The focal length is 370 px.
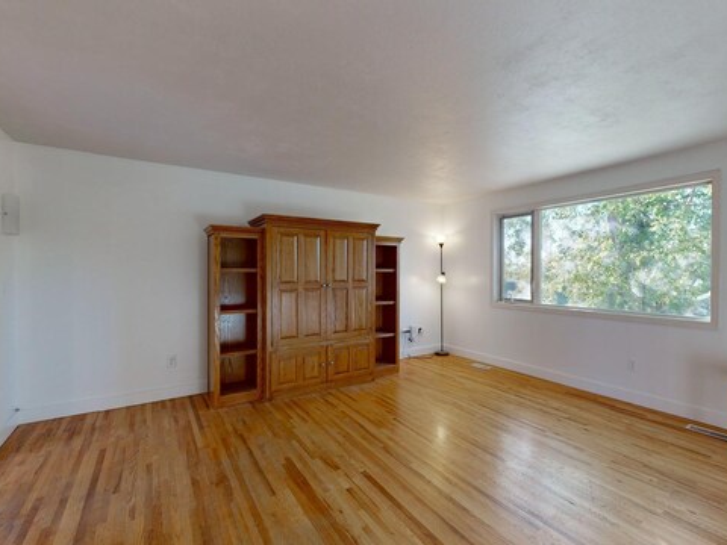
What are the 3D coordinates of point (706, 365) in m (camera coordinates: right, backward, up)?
(3.00, -2.88, -0.81)

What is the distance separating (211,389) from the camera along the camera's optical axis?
3948mm

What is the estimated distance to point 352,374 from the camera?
14.4 ft

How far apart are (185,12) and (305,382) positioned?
3352 mm

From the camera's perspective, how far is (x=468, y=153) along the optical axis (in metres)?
3.35

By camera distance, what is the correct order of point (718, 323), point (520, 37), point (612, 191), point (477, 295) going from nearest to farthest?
1. point (520, 37)
2. point (718, 323)
3. point (612, 191)
4. point (477, 295)

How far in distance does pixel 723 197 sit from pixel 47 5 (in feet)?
14.7

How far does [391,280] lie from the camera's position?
511cm

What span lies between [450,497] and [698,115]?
3055 millimetres

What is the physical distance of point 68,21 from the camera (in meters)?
1.80

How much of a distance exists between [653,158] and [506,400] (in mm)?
2764

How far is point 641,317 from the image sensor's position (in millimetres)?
3339

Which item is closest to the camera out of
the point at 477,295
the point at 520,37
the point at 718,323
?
the point at 520,37

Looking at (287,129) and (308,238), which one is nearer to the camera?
(287,129)

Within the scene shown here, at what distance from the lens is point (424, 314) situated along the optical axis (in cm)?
574

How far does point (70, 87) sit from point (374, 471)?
304cm

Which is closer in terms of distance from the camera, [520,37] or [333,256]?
[520,37]

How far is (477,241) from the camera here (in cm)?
524

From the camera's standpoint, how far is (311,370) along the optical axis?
4.16m

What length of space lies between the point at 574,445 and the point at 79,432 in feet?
13.1

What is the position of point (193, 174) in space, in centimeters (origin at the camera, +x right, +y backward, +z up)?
(-178, -422, 104)

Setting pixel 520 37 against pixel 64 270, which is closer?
pixel 520 37

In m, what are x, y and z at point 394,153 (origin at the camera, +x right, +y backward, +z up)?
(0.31, -3.45, 1.11)
